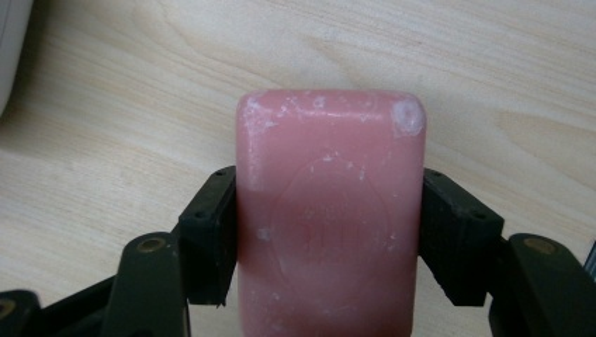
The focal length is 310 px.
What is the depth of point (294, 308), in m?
0.083
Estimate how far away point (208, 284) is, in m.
0.073
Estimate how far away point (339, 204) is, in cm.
7.9
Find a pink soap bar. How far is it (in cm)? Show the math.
Pixel: (329, 143)
Edges: (239, 213), (418, 213)
Apparent span = 418 - 239 = 179 px
True span ≈ 4.8 cm
Depth = focal length × true span / apparent span = 310 × 4.8 / 179 = 8.3 cm
